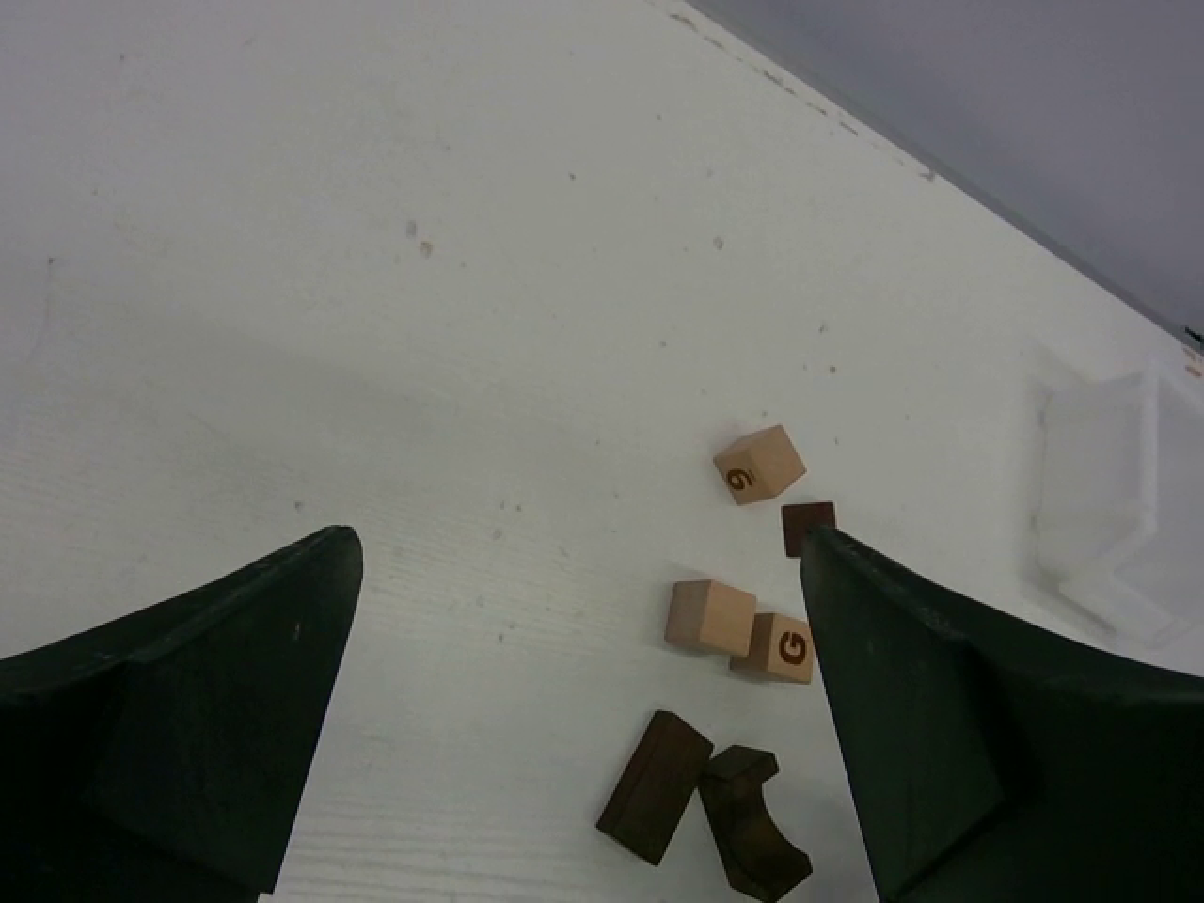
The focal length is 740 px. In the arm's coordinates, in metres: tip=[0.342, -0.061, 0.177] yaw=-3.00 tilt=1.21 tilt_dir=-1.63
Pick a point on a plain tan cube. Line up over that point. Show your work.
Plain tan cube: at (710, 617)
Where the gripper would land: (380, 637)
Error right in the picture ~ 0.144 m
Error up in the picture ~ 0.013 m
Picture right, in the arm's axes = (cos(yaw), sin(yaw)) = (cos(-3.00), sin(-3.00)) = (-0.990, -0.141)
Picture up, in the arm's axes = (-sin(yaw), cos(yaw)) = (0.141, -0.990)
Move = error right * picture right + error up * picture up = 0.144 * (-0.990, -0.141) + 0.013 * (0.141, -0.990) = (-0.141, -0.033) m
New position = tip + move = (0.342, -0.061) + (-0.141, -0.033) = (0.201, -0.094) m
Length of the move = sqrt((-0.141)**2 + (-0.033)**2) = 0.145 m
Lined up to begin with (within 0.02 m)? 0.145 >= 0.02, so no
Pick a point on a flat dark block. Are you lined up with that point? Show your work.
Flat dark block: at (655, 785)
Where the gripper would land: (380, 637)
Error right in the picture ~ 0.125 m
Error up in the picture ~ -0.061 m
Picture right, in the arm's axes = (cos(yaw), sin(yaw)) = (cos(-3.00), sin(-3.00)) = (-0.990, -0.141)
Picture up, in the arm's axes = (-sin(yaw), cos(yaw)) = (0.141, -0.990)
Move = error right * picture right + error up * picture up = 0.125 * (-0.990, -0.141) + (-0.061) * (0.141, -0.990) = (-0.132, 0.043) m
New position = tip + move = (0.342, -0.061) + (-0.132, 0.043) = (0.210, -0.018) m
Length of the move = sqrt((-0.132)**2 + 0.043**2) = 0.139 m
Lined up (within 0.02 m)? 0.139 >= 0.02, so no
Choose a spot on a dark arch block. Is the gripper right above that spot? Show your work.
Dark arch block: at (757, 843)
Where the gripper would land: (380, 637)
Error right in the picture ~ 0.179 m
Error up in the picture ~ -0.089 m
Picture right, in the arm's axes = (cos(yaw), sin(yaw)) = (cos(-3.00), sin(-3.00)) = (-0.990, -0.141)
Picture up, in the arm's axes = (-sin(yaw), cos(yaw)) = (0.141, -0.990)
Move = error right * picture right + error up * picture up = 0.179 * (-0.990, -0.141) + (-0.089) * (0.141, -0.990) = (-0.190, 0.063) m
New position = tip + move = (0.342, -0.061) + (-0.190, 0.063) = (0.152, 0.002) m
Length of the move = sqrt((-0.190)**2 + 0.063**2) = 0.200 m
Lined up (within 0.02 m)? 0.200 >= 0.02, so no
